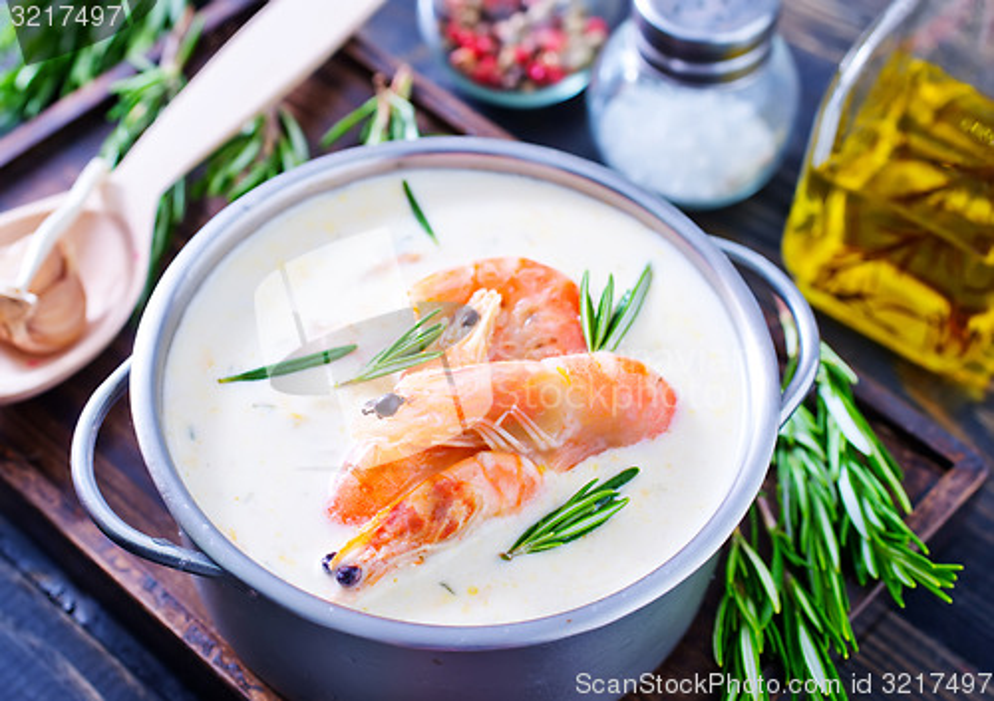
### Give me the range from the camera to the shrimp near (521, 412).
about 0.448m

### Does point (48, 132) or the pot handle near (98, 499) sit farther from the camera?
point (48, 132)

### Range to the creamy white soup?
about 0.490m

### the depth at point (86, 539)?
about 0.515m

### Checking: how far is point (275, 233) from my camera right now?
about 0.504m

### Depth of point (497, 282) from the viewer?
about 0.474m

